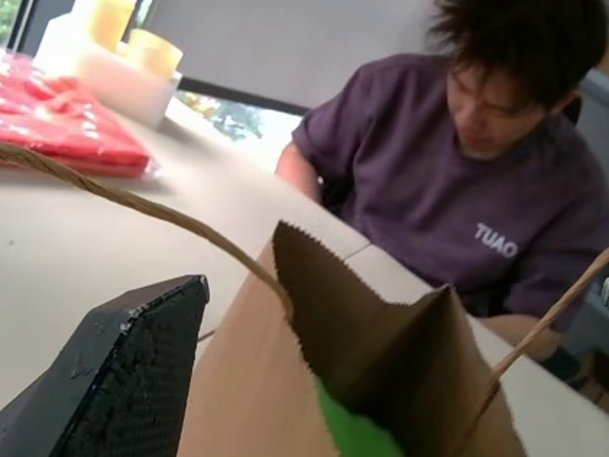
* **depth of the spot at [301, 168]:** 103 centimetres.
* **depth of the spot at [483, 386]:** 21 centimetres.
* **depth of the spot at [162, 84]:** 68 centimetres.
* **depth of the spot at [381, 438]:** 24 centimetres.
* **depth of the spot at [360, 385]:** 24 centimetres.
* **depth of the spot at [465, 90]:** 78 centimetres.
